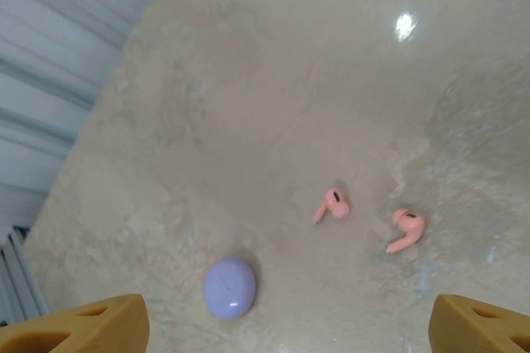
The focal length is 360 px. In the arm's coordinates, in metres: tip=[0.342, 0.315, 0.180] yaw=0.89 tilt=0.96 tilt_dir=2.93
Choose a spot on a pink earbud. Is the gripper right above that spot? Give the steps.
Pink earbud: pixel (412, 224)
Where the gripper would land: (433, 318)
Error right in the picture ≈ -0.002 m
Error up in the picture ≈ 0.056 m
Picture right, in the arm's axes = (cos(yaw), sin(yaw)) = (cos(0.89), sin(0.89)) = (0.629, 0.777)
Picture up, in the arm's axes = (-sin(yaw), cos(yaw)) = (-0.777, 0.629)
Move = error right × picture right + error up × picture up = -0.002 × (0.629, 0.777) + 0.056 × (-0.777, 0.629) = (-0.045, 0.034) m
New position = tip + move = (0.342, 0.315) + (-0.045, 0.034) = (0.297, 0.349) m
Length of the move = √((-0.045)² + 0.034²) = 0.056 m
Lined up (within 0.02 m)? 0.056 ≥ 0.02, so no
